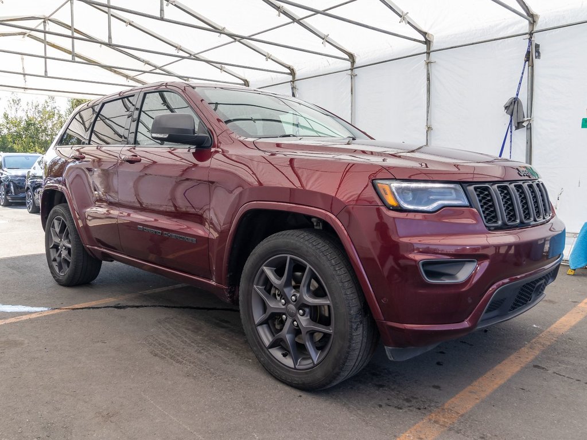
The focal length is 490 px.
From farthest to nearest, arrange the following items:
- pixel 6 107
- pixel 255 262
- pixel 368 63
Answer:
pixel 6 107, pixel 368 63, pixel 255 262

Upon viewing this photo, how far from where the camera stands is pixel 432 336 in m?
2.21

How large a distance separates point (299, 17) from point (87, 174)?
7.72 m

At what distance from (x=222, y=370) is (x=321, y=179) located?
4.11 ft

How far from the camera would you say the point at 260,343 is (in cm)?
271

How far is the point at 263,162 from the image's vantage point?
8.75 ft

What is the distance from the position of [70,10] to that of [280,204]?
12.3 m

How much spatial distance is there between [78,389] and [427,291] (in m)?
1.86

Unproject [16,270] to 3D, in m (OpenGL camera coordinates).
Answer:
(-3.04, -0.56, -5.39)

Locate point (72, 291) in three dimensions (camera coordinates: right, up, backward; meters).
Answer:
(-2.03, -0.66, -4.50)

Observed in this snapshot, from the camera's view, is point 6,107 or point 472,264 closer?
point 472,264

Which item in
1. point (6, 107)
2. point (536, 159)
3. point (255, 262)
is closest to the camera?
point (255, 262)

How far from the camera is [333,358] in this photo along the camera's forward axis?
2.36 metres

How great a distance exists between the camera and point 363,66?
11.3m

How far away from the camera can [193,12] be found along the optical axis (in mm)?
11008

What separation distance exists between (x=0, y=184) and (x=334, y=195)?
14.4 metres

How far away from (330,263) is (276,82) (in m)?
12.4

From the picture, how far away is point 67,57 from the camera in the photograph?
15.2m

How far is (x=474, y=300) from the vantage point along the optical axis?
7.14 feet

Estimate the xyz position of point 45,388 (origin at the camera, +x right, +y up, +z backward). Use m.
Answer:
(-1.31, -0.88, -2.58)

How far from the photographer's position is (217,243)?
2.87 metres

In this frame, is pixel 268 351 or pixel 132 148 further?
pixel 132 148

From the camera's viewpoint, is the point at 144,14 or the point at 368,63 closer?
the point at 144,14
